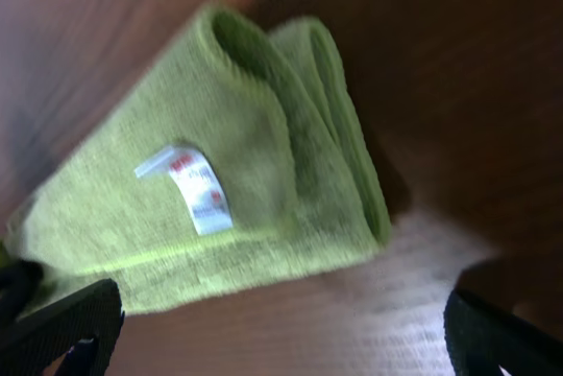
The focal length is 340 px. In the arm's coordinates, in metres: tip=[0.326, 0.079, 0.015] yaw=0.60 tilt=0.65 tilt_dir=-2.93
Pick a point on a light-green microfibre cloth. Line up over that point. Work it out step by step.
Light-green microfibre cloth: at (240, 95)
Where the gripper would land: (331, 272)
Error right in the picture: about -0.013 m
Error up in the picture: about 0.059 m
Picture right, in the arm's axes = (cos(yaw), sin(yaw)) = (cos(0.60), sin(0.60)) = (0.825, 0.565)
Picture up, in the arm's axes = (-sin(yaw), cos(yaw)) = (-0.565, 0.825)
Move = error right * picture right + error up * picture up = -0.013 * (0.825, 0.565) + 0.059 * (-0.565, 0.825) = (-0.044, 0.041) m
Target = tip + move = (0.326, 0.079) + (-0.044, 0.041) = (0.282, 0.120) m
Length of the move = sqrt((-0.044)^2 + 0.041^2) = 0.060 m
Lined up before the move (within 0.02 m)? 0.060 >= 0.02, so no
